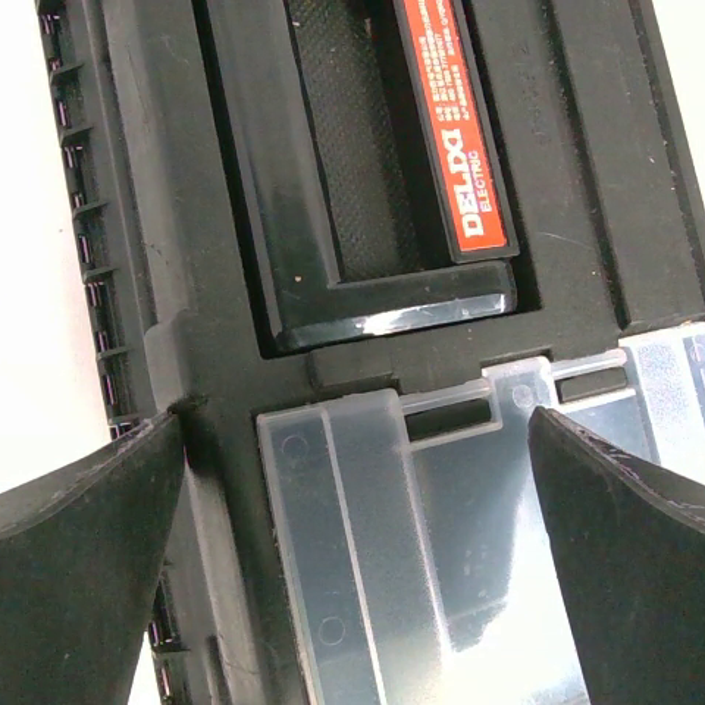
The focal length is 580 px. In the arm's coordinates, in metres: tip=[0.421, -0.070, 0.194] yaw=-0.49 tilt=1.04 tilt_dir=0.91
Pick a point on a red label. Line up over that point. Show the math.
Red label: at (436, 40)
Spot straight below the gripper: (357, 425)
Gap right in the image ~ 0.023 m
Gap up in the image ~ 0.110 m
Image right, in the arm's axes = (cos(yaw), sin(yaw)) = (cos(-0.49), sin(-0.49)) = (0.882, -0.471)
Image up, in the arm's axes = (-sin(yaw), cos(yaw)) = (0.471, 0.882)
Move = gap right * image right + gap up * image up = 0.023 * (0.882, -0.471) + 0.110 * (0.471, 0.882) = (0.072, 0.086) m
Goal = tip + move = (0.421, -0.070) + (0.072, 0.086) = (0.493, 0.016) m
Distance to move = sqrt(0.072**2 + 0.086**2) = 0.112 m
Lined up before moving (within 0.02 m)? 0.112 >= 0.02, so no
